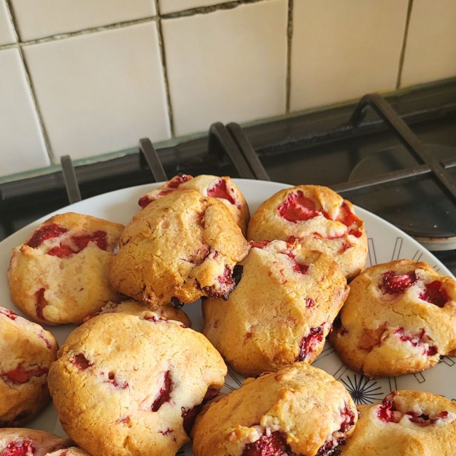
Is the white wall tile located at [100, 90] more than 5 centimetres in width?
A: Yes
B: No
A
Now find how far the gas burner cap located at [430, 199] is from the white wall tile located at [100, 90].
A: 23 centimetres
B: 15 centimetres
A
